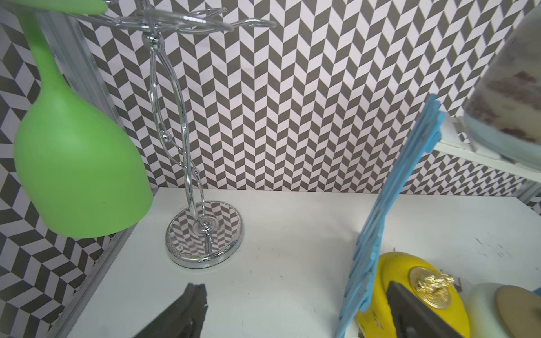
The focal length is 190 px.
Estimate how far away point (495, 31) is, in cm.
35.3
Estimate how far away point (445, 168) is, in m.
0.55
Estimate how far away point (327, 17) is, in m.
0.32
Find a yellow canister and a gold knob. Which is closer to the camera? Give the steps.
Yellow canister: pixel (403, 268), depth ≈ 27.0 cm
Gold knob: pixel (431, 284), depth ≈ 24.5 cm
Depths: 24.5 < 27.0
Closer: gold knob
